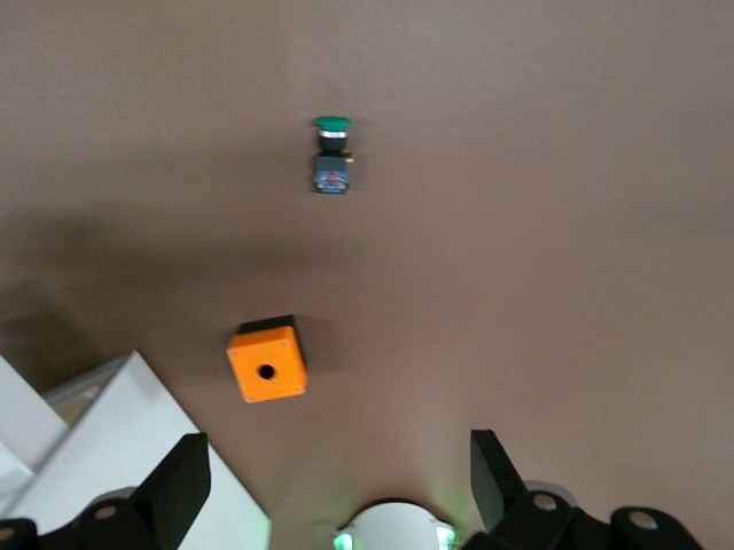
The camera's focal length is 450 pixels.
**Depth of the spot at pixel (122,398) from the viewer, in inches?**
19.9 in.

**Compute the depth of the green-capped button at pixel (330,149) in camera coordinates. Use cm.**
47.2 cm.

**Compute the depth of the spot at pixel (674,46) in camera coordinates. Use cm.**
46.3 cm.

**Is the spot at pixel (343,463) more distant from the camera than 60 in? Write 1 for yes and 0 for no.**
0

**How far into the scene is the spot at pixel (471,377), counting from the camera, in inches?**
24.2 in.

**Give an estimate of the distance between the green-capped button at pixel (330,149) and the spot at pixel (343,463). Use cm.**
46.0 cm.

